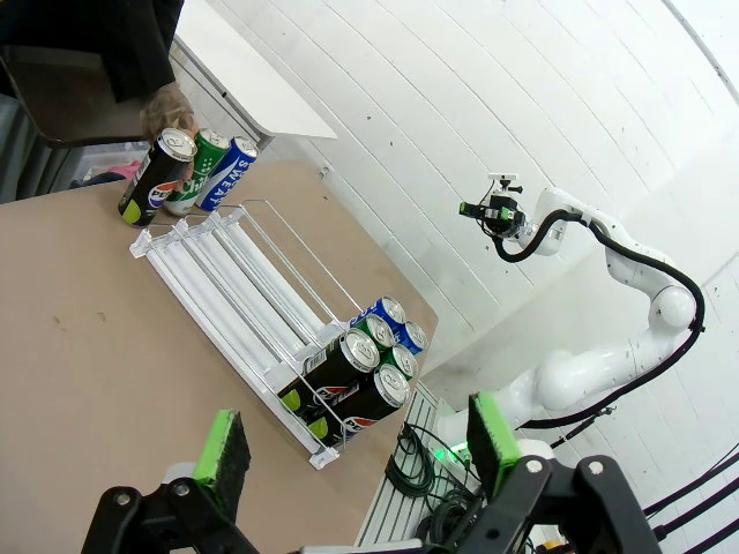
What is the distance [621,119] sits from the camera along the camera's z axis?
1.600 metres

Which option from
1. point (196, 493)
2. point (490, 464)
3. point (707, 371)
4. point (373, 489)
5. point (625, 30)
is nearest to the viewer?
point (196, 493)

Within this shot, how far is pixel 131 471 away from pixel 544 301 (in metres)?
1.950

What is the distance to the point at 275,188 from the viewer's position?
89.2 centimetres

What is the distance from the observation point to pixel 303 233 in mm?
864

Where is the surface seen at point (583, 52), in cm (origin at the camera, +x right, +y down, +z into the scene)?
(102.0, -107.9, 157.4)

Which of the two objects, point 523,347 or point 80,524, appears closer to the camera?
point 80,524

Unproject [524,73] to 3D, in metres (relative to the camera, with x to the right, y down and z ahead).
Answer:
(0.737, -0.974, 1.693)

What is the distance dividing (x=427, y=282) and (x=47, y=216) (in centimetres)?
184.2

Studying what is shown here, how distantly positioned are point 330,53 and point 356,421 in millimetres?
1967

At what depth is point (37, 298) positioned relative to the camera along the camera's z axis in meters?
0.341

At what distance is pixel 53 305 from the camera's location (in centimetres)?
35.5

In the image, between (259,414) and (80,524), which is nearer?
(80,524)

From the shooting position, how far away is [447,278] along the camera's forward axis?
6.781 feet

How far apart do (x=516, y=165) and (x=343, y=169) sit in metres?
0.859

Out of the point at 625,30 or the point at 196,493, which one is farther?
the point at 625,30

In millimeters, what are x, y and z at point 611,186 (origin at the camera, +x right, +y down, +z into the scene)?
(1149, -448, 1701)

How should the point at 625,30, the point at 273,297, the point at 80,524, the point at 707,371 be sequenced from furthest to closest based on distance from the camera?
the point at 707,371, the point at 625,30, the point at 273,297, the point at 80,524

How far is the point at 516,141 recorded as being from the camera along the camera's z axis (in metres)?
1.794

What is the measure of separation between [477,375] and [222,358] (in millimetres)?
1882

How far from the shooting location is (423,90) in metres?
1.854

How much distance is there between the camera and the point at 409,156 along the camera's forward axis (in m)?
1.963

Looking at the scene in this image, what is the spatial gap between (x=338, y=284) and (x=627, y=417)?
2067 millimetres
